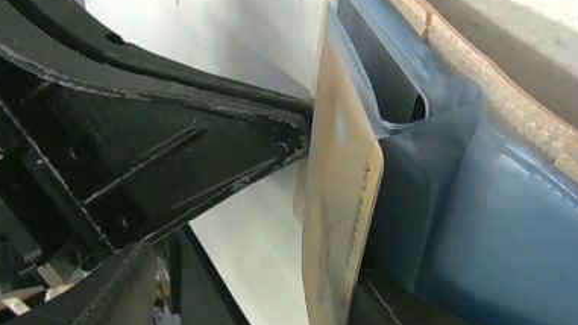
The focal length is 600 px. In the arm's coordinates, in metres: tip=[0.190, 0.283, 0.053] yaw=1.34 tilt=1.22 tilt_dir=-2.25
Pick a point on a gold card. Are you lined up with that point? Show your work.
Gold card: pixel (345, 167)
Where the gripper would land if lowered straight down: (308, 242)
Error right in the picture ≈ 0.021 m
Error up in the picture ≈ 0.031 m
Picture right, in the arm's axes = (cos(yaw), sin(yaw)) = (cos(1.34), sin(1.34)) = (0.229, 0.973)
Picture up, in the arm's axes = (-sin(yaw), cos(yaw)) = (-0.973, 0.229)
Move = error right · picture right + error up · picture up = 0.021 · (0.229, 0.973) + 0.031 · (-0.973, 0.229) = (-0.025, 0.028) m
Goal = tip + move = (0.190, 0.283) + (-0.025, 0.028) = (0.165, 0.311) m
Length of the move = √((-0.025)² + 0.028²) = 0.038 m
Lined up (within 0.02 m)? 0.038 ≥ 0.02, so no
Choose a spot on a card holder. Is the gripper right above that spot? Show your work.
Card holder: pixel (480, 228)
Where the gripper would land if lowered straight down: (308, 242)
Error right in the picture ≈ 0.047 m
Error up in the picture ≈ 0.027 m
Picture right, in the arm's axes = (cos(yaw), sin(yaw)) = (cos(1.34), sin(1.34)) = (0.229, 0.973)
Picture up, in the arm's axes = (-sin(yaw), cos(yaw)) = (-0.973, 0.229)
Move = error right · picture right + error up · picture up = 0.047 · (0.229, 0.973) + 0.027 · (-0.973, 0.229) = (-0.016, 0.052) m
Goal = tip + move = (0.190, 0.283) + (-0.016, 0.052) = (0.174, 0.335) m
Length of the move = √((-0.016)² + 0.052²) = 0.054 m
Lined up (within 0.02 m)? 0.054 ≥ 0.02, so no
